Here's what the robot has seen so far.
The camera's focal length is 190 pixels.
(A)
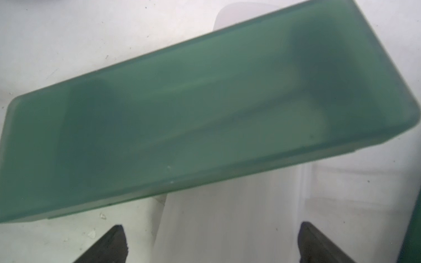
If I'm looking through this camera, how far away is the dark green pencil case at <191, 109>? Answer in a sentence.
The distance between the camera and the dark green pencil case at <191, 109> comes out to 0.091 metres.
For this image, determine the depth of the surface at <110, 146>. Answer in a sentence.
Measured from the camera, the surface at <110, 146> is 0.094 metres away.
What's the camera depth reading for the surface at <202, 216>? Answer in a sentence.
Seen from the camera, the surface at <202, 216> lies at a depth of 0.115 metres.
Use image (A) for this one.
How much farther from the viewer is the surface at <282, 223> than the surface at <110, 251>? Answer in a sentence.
The range offset of the surface at <282, 223> beyond the surface at <110, 251> is 0.029 metres.
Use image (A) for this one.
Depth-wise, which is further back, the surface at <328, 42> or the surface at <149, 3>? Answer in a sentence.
Of the two, the surface at <328, 42> and the surface at <149, 3>, the farther is the surface at <149, 3>.
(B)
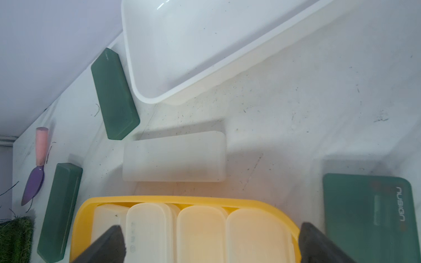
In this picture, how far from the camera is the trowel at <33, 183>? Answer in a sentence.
From where the picture was taken, the trowel at <33, 183> is about 0.525 metres away.
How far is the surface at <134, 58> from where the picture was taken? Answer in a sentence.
In camera coordinates, the surface at <134, 58> has a depth of 0.310 metres.
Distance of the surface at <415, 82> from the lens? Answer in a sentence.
From where the picture was taken, the surface at <415, 82> is about 0.197 metres away.
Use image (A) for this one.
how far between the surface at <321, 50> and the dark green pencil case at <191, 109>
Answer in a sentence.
A string stretched from the surface at <321, 50> to the dark green pencil case at <191, 109> would measure 0.072 metres.
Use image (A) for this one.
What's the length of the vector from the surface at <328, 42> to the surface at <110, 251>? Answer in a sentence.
The actual distance between the surface at <328, 42> and the surface at <110, 251> is close to 0.142 metres.
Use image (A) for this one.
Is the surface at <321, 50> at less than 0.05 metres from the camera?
no
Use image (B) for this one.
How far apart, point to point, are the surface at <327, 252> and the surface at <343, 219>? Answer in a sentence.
The surface at <327, 252> and the surface at <343, 219> sit about 0.149 metres from each other.
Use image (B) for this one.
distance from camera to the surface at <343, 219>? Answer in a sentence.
From the look of it, the surface at <343, 219> is 0.189 metres from the camera.
